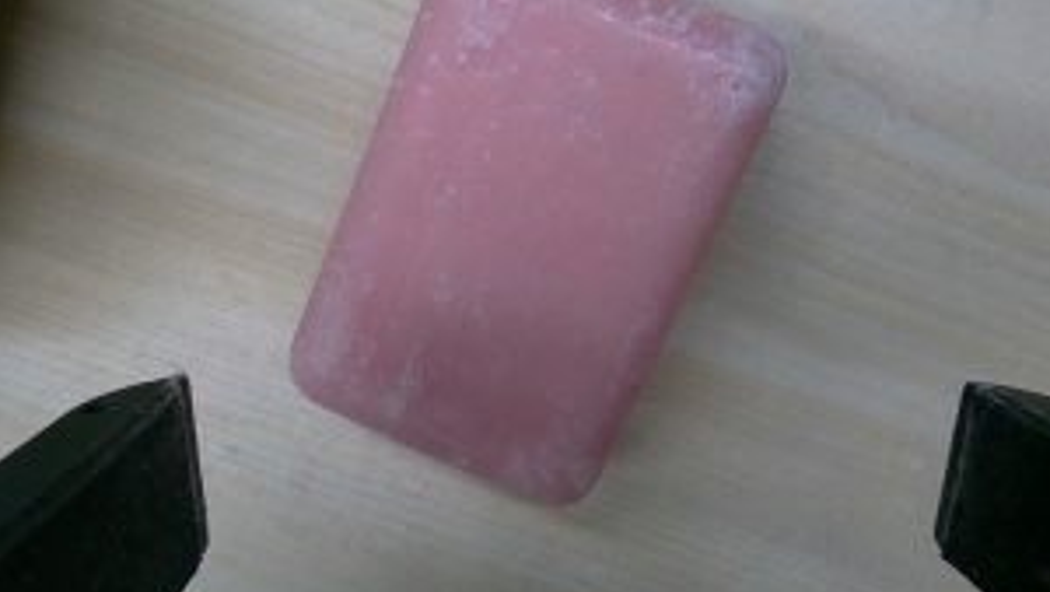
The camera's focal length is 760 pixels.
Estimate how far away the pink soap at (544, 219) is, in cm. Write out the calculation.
True span ≈ 5.1 cm
Edge pixels: (372, 141), (687, 285)
Span in the image = √((687 − 372)² + (285 − 141)²) = 346 px
Depth = focal length × true span ÷ span in the image = 760 × 5.1 ÷ 346 = 11.2 cm
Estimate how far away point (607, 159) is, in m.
0.107
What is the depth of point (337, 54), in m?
0.139
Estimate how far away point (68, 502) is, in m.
0.065
